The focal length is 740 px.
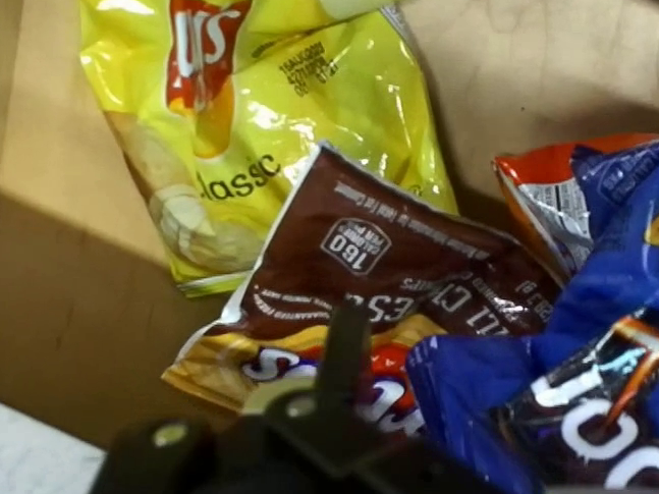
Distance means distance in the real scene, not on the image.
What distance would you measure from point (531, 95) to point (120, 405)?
22.3 cm

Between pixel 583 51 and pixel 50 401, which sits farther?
pixel 50 401

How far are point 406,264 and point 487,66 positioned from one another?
7.2 centimetres

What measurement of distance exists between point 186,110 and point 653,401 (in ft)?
0.49

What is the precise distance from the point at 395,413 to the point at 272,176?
0.10 metres

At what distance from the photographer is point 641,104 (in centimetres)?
22.7

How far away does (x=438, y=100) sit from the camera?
24.7 centimetres

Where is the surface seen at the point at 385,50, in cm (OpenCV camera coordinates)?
(1.8, -6.2, 23.5)

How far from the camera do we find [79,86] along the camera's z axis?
28.9cm

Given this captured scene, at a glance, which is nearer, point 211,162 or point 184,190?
point 211,162

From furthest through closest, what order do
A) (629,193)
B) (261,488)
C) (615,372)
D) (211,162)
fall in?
1. (211,162)
2. (629,193)
3. (615,372)
4. (261,488)

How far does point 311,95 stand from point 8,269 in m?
0.17

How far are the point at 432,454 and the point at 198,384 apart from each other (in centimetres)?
20.2

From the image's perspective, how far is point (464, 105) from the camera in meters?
0.24

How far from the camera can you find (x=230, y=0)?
22.0 centimetres

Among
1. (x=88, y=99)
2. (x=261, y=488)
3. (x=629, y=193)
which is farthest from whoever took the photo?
(x=88, y=99)

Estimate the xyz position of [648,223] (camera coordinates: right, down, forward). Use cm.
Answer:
(7.9, -0.6, 17.6)

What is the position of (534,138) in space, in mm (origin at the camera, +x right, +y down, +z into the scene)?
(68, -37, 242)

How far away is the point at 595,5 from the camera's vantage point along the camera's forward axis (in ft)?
0.72

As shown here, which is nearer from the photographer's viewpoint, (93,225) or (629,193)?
(629,193)

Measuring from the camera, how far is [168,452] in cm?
10.5

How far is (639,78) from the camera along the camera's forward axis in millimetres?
224

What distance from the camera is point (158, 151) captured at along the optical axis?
0.24m
